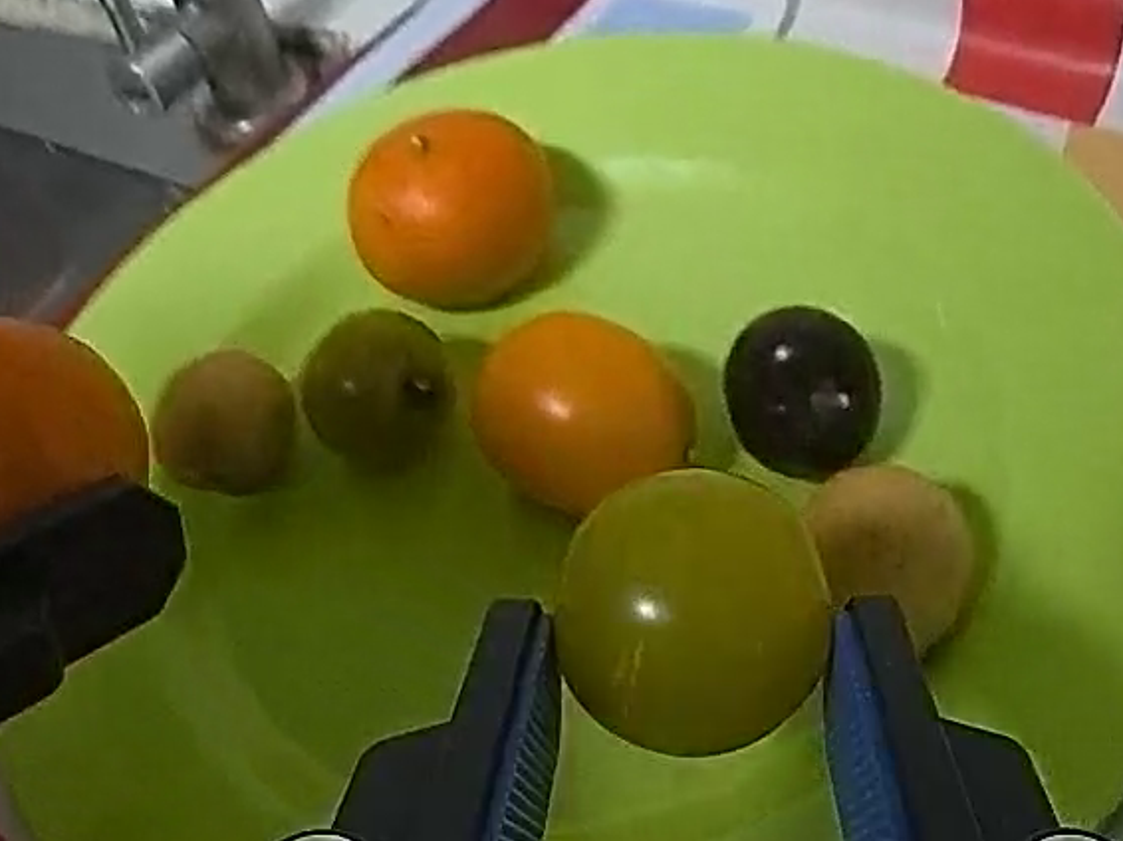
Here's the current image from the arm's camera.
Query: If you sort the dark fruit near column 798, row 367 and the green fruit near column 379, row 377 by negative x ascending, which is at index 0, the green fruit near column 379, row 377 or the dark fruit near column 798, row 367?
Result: the dark fruit
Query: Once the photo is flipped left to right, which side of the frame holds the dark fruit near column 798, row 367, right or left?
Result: left
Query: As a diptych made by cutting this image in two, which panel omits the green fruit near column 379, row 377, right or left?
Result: right
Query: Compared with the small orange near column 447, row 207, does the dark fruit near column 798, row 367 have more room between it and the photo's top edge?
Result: yes
